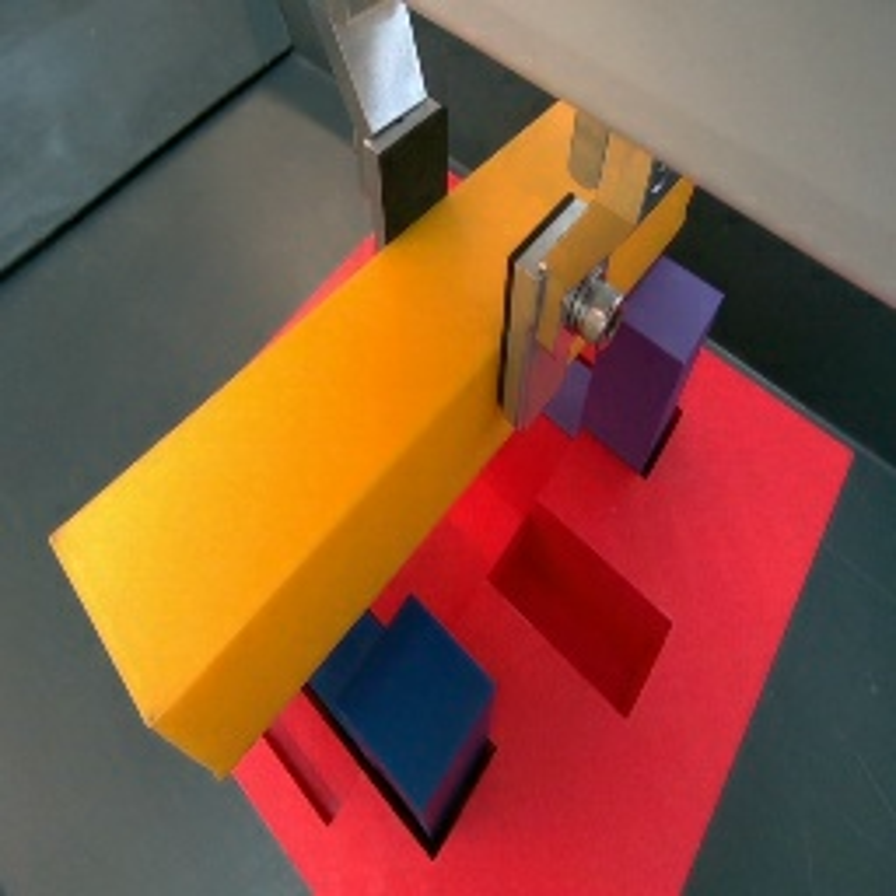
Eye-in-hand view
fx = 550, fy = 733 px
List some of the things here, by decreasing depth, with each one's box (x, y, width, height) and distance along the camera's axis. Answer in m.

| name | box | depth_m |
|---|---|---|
| purple block | [546, 360, 46, 78] | 0.252 |
| red board with slots | [234, 354, 616, 542] | 0.227 |
| purple block | [581, 259, 140, 213] | 0.201 |
| blue block | [329, 598, 165, 238] | 0.140 |

